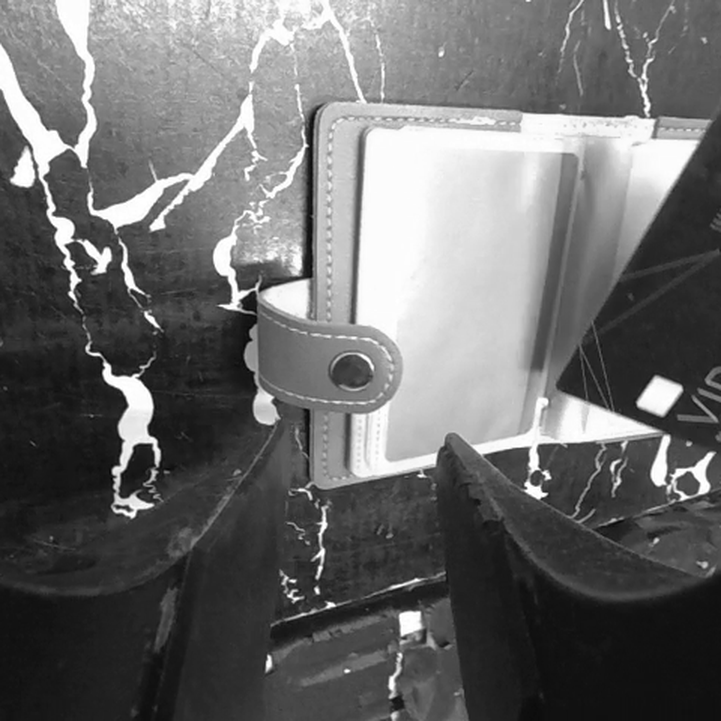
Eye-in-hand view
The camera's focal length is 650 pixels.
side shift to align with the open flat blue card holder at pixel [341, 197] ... 0.4cm to the left
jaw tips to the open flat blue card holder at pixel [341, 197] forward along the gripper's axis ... 5.0cm
